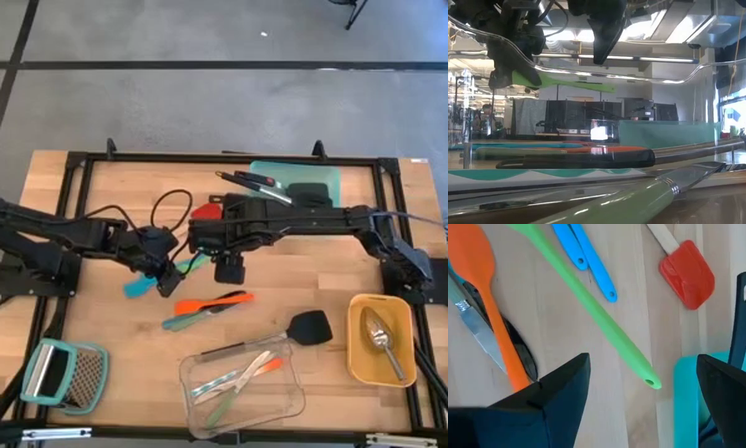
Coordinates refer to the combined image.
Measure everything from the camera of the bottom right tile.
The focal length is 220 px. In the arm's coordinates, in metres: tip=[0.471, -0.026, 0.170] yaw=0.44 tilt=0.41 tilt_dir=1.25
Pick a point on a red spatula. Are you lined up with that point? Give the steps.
Red spatula: at (686, 272)
Where the gripper would land: (594, 332)
Offset right in the picture ≈ 0.127 m
Offset up in the picture ≈ 0.083 m
Picture right, in the arm's axes = (cos(yaw), sin(yaw)) = (cos(0.44), sin(0.44)) = (0.905, 0.426)
Picture up, in the arm's axes = (-sin(yaw), cos(yaw)) = (-0.426, 0.905)
Move = offset right × picture right + offset up × picture up = 0.127 × (0.905, 0.426) + 0.083 × (-0.426, 0.905) = (0.080, 0.129) m
Target = tip + move = (0.471, -0.026) + (0.080, 0.129) = (0.551, 0.103) m
Length of the move = √(0.080² + 0.129²) = 0.152 m
Lined up (within 0.02 m)? 0.152 ≥ 0.02, so no
